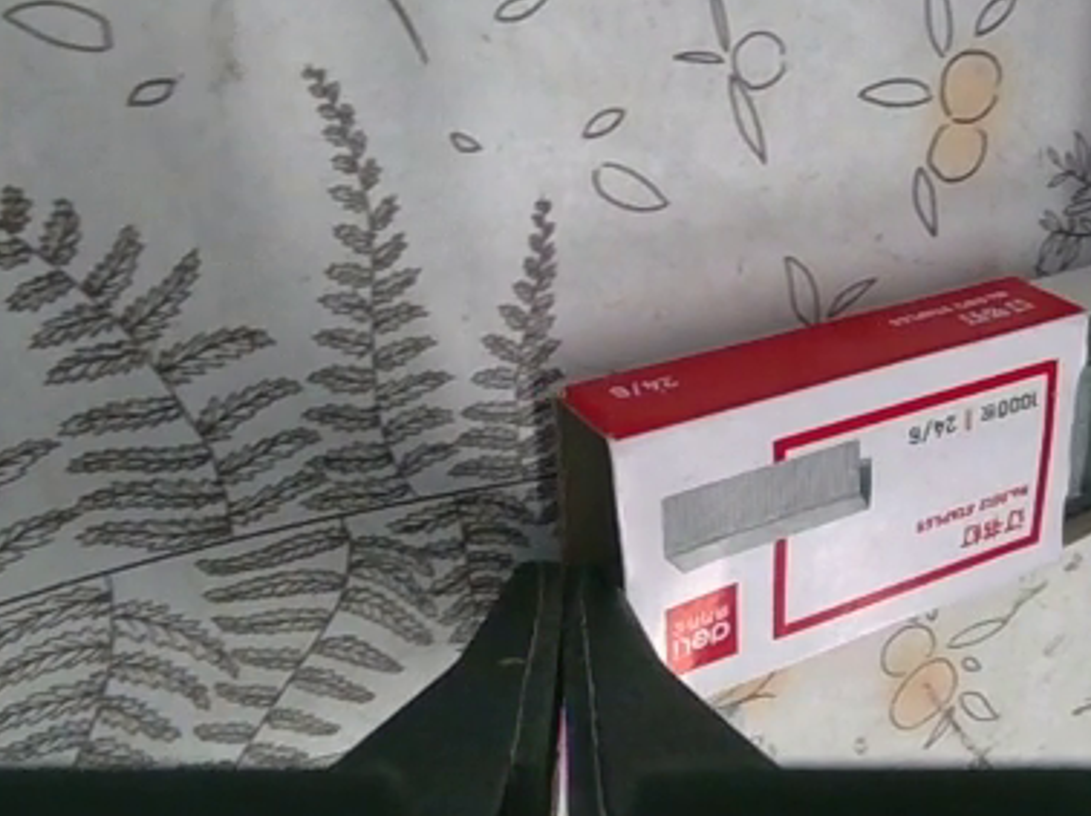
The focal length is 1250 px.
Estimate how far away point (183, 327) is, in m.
0.122
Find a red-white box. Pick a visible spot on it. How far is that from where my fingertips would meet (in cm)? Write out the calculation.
Where the fingertips would meet: pixel (567, 573), depth ≈ 14.9 cm
Red-white box: pixel (829, 474), depth ≈ 14.4 cm
Ahead = object depth − fingertip depth = 14.4 − 14.9 = -0.5 cm
Right of the fingertips ≈ 3.0 cm
Down from the fingertips ≈ -1.2 cm
Straight-line distance = √(ahead² + right² + down²) = √((-0.5)² + 3.0² + (-1.2)²) = 3.3 cm
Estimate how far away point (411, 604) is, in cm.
14.5
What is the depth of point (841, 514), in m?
0.147
